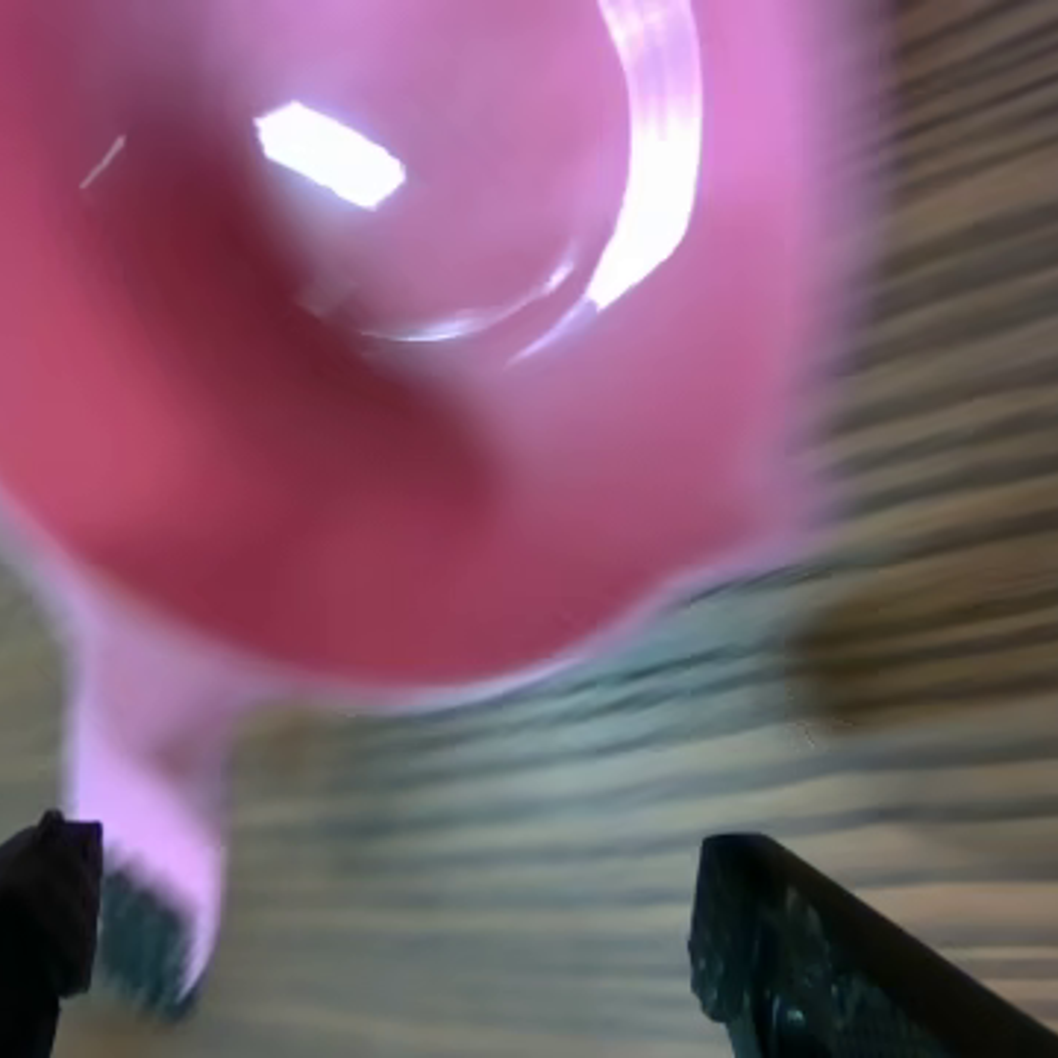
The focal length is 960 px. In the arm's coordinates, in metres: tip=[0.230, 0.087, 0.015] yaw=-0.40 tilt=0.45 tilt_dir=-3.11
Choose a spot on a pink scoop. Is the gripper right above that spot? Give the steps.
Pink scoop: at (339, 283)
Going straight down, the gripper lands at: (496, 685)
Offset right in the image: about -0.018 m
Offset up in the image: about 0.049 m
Image right, in the arm's axes = (cos(yaw), sin(yaw)) = (cos(-0.40), sin(-0.40)) = (0.921, -0.389)
Image up, in the arm's axes = (-sin(yaw), cos(yaw)) = (0.389, 0.921)
Move = offset right * image right + offset up * image up = -0.018 * (0.921, -0.389) + 0.049 * (0.389, 0.921) = (0.002, 0.052) m
Goal = tip + move = (0.230, 0.087) + (0.002, 0.052) = (0.232, 0.139) m
Distance to move = sqrt(0.002^2 + 0.052^2) = 0.052 m
Lined up (within 0.02 m)? 0.052 >= 0.02, so no
